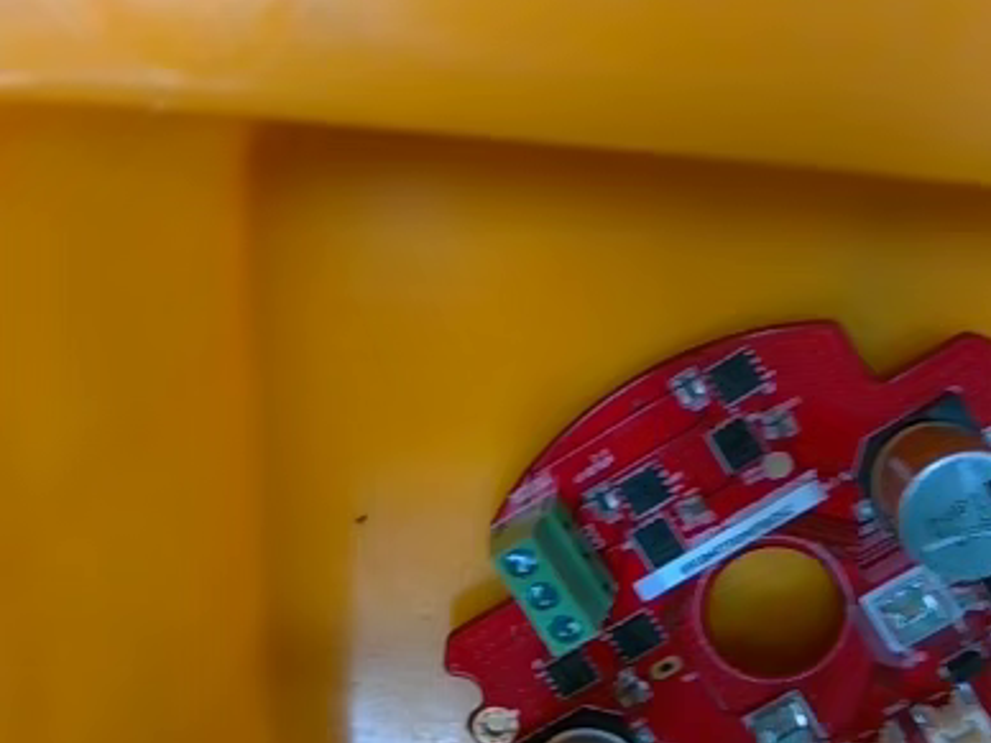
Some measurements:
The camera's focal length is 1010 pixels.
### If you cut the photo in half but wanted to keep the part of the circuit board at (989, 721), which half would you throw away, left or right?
left

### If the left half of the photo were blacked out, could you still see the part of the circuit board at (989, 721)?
yes

